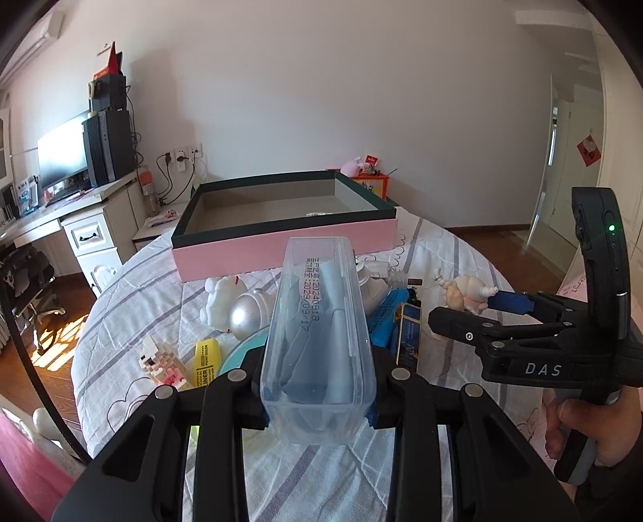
### So how far is the point at [385, 107] from the point at [514, 159] (centimeters)? Digits only.
159.1

### What distance separates the point at [426, 343] from the camera (centimeters)? Digits only.
19.6

### depth from camera for the point at [212, 282]
In centimeters, please. Digits only.
19.7

### The point at [508, 206] vs the point at [385, 107], which is nearer the lens?
point at [385, 107]

### Checking: how far is the point at [187, 385] from my camera right now (centimeters)? Digits only.
13.2

### How far is the point at [508, 206] from the point at [426, 343] (centimeters)? Digits only.
278.0

